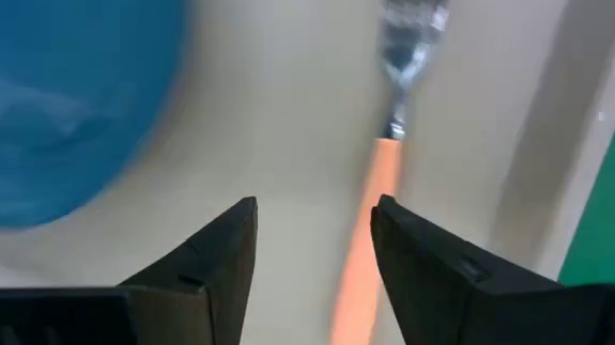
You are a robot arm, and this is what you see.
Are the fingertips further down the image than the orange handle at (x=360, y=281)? no
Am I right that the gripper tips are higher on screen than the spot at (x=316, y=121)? no
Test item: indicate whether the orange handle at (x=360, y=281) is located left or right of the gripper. right
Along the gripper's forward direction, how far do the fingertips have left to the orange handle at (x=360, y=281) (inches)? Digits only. 1.8
